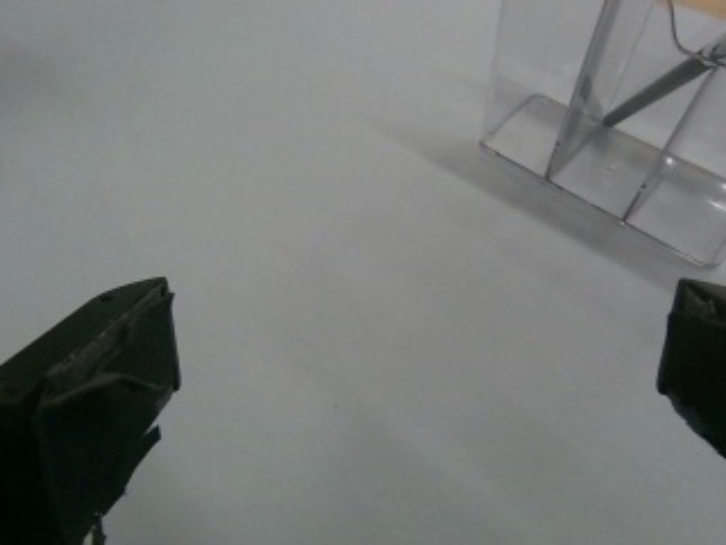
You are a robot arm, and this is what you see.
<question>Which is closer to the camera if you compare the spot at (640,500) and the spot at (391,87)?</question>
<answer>the spot at (640,500)</answer>
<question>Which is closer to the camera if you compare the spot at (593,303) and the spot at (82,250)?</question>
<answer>the spot at (593,303)</answer>
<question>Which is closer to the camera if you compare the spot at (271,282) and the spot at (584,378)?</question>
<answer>the spot at (584,378)</answer>
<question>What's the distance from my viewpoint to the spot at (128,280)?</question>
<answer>0.234 m</answer>
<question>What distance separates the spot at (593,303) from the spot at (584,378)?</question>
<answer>0.035 m</answer>
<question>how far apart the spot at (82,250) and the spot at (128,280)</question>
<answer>0.034 m</answer>
